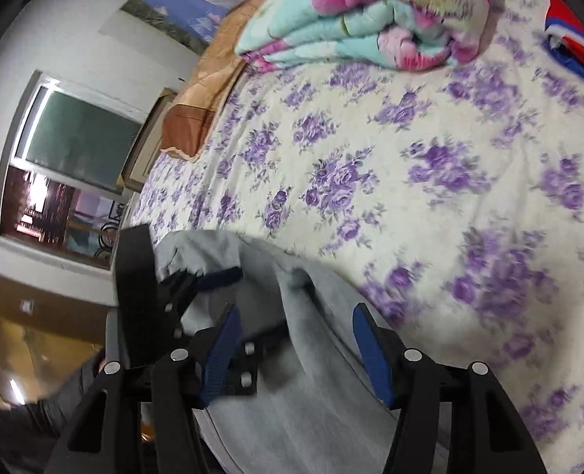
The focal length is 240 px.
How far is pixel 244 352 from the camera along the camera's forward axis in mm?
158

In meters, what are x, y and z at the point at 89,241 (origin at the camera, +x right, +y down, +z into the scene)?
(-1.774, 0.013, 1.574)

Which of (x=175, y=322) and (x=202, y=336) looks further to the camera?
(x=175, y=322)

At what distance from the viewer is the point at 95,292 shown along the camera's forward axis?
143.1cm

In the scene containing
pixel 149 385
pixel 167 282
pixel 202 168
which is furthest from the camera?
pixel 202 168

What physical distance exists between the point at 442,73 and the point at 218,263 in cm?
31.5

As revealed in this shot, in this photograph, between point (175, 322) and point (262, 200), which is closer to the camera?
point (175, 322)

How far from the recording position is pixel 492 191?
0.12 meters

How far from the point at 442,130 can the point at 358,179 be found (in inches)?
3.32

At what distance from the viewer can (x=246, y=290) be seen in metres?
0.25

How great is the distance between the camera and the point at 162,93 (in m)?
1.14

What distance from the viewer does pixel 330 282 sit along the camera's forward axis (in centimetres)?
16.8

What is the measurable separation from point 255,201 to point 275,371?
0.20m

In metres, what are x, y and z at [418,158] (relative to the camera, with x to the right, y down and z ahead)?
(0.095, -0.061, 0.160)

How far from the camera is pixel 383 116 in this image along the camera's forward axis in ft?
0.64

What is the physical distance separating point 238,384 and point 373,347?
0.10 meters

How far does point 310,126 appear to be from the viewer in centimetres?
26.1

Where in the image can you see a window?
[71,168]

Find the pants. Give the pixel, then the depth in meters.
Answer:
[306, 391], 0.163 meters
